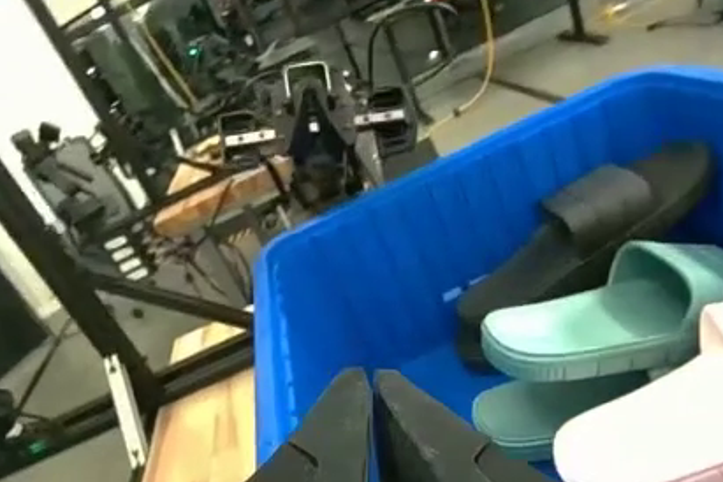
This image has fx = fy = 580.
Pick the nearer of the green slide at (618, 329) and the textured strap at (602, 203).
The closer one is the green slide.
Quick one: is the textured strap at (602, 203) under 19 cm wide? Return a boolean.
True
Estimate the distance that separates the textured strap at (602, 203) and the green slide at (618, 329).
136 mm
